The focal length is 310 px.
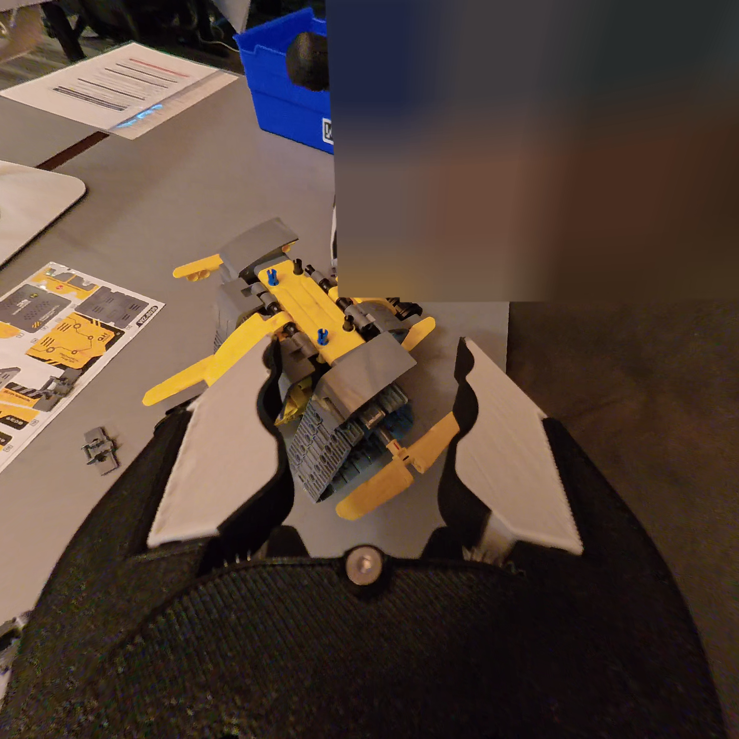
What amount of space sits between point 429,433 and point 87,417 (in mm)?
261

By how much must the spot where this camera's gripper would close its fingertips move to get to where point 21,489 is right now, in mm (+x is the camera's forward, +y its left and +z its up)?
(59, 238, -97)

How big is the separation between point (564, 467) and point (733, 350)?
409mm

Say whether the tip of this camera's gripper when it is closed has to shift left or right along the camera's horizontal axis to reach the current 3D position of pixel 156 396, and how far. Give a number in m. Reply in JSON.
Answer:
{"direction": "left", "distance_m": 0.126}

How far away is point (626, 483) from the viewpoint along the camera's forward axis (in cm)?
25.2

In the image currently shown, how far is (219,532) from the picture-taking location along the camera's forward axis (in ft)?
0.198

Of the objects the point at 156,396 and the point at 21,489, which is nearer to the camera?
the point at 156,396

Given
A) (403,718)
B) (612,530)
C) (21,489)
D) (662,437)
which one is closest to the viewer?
(403,718)

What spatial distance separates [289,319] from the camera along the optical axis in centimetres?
16.1

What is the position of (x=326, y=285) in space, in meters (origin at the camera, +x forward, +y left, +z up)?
(0.175, 0.024, 0.048)

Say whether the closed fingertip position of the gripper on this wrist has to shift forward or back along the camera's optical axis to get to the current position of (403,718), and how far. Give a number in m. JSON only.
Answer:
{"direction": "back", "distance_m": 0.115}

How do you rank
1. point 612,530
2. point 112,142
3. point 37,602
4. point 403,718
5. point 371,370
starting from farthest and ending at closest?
1. point 112,142
2. point 37,602
3. point 371,370
4. point 612,530
5. point 403,718

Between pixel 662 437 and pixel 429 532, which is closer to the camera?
pixel 429 532

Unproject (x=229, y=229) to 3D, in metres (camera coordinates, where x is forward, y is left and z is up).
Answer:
(0.369, 0.167, 0.167)

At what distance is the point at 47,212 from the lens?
33.9cm

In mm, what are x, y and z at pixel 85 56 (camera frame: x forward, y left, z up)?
(1741, 1596, 1759)

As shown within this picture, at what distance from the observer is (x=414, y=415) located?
282 mm

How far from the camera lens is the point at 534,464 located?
0.246 feet

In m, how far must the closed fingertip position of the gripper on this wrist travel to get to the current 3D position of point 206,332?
0.211

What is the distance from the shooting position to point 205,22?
85.30 inches

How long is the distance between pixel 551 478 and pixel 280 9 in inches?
182.78

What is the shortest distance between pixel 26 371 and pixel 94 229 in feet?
0.592

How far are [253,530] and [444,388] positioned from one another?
25.1 centimetres

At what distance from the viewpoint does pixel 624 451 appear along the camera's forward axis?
0.262 m

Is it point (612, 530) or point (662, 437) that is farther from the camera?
point (662, 437)

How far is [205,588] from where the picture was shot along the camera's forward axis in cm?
4.9

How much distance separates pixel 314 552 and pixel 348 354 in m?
0.152
